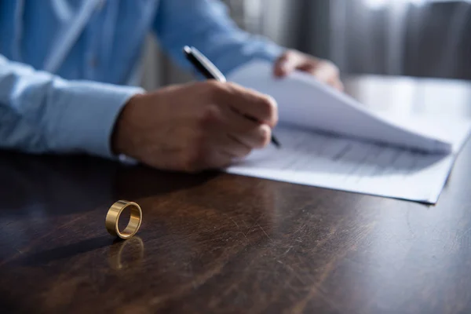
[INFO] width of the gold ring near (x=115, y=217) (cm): 2.3
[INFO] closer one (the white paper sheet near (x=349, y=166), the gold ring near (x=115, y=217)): gold ring
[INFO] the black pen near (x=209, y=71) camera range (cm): 68.9
